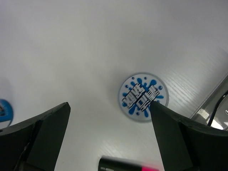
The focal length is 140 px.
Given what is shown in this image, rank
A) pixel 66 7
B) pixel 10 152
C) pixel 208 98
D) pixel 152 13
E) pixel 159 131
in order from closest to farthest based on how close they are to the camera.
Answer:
pixel 10 152, pixel 159 131, pixel 208 98, pixel 152 13, pixel 66 7

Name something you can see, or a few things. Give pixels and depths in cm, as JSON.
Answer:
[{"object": "round blue-and-white disc", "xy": [142, 97], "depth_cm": 18.0}]

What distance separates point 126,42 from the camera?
9.97 inches

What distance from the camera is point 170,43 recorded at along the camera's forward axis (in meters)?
0.242

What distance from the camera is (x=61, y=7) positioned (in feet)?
0.903

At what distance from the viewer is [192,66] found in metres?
0.235

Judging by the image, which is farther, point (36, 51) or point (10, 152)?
point (36, 51)

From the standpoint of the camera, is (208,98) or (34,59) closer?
(208,98)

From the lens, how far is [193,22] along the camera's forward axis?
0.238 m

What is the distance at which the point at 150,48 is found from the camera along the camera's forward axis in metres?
0.247

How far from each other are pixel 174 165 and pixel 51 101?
0.241m

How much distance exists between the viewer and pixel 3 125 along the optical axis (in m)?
0.270

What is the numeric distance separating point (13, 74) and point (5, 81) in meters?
0.022

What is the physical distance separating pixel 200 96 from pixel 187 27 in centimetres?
12.0

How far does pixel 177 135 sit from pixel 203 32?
0.221m

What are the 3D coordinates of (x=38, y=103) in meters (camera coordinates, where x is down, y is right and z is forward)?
(0.033, -0.150, 0.274)

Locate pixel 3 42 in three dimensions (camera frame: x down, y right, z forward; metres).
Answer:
(-0.092, -0.233, 0.292)

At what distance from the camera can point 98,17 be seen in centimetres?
26.3
